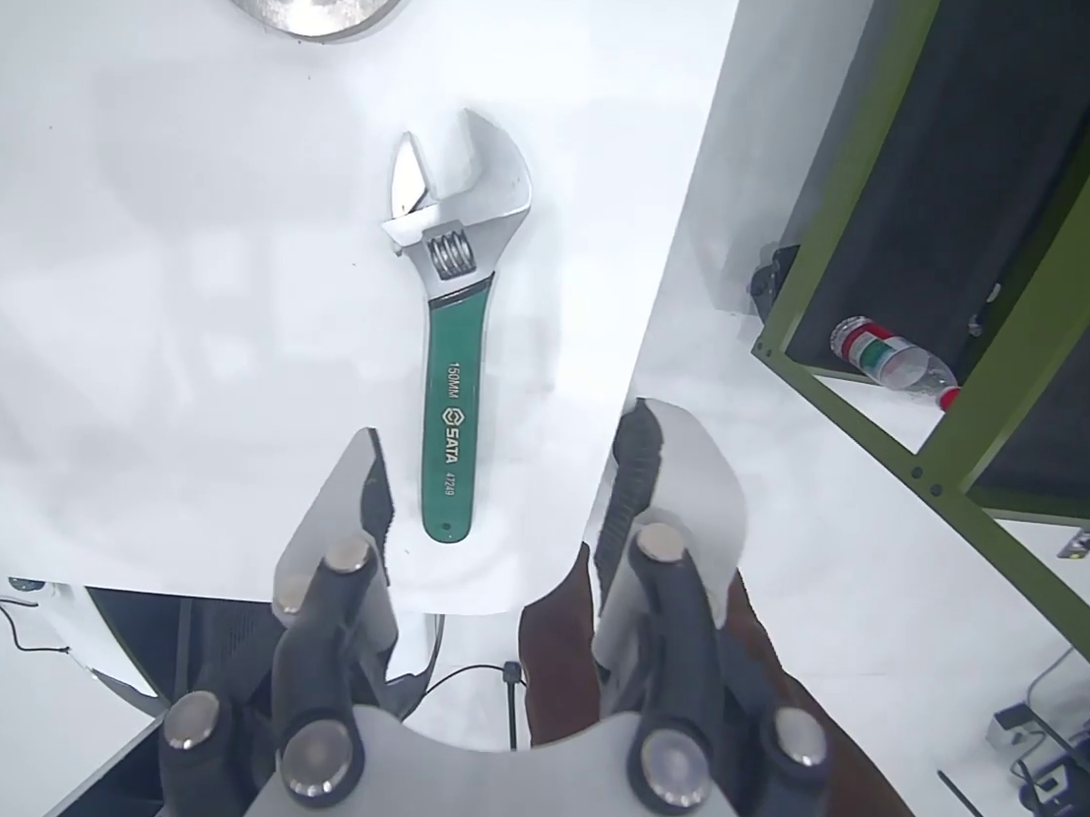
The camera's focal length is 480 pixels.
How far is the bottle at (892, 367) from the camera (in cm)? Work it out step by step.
Actual span: about 6.3 cm
Opposite edges: (883, 385), (907, 341)
Span in the image = sqrt((907 - 883)^2 + (385 - 341)^2) = 50 px
Depth = focal length * actual span / span in the image = 480 * 6.3 / 50 = 60.5 cm
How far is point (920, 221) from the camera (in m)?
0.59
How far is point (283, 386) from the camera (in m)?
0.17
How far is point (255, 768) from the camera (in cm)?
6.6
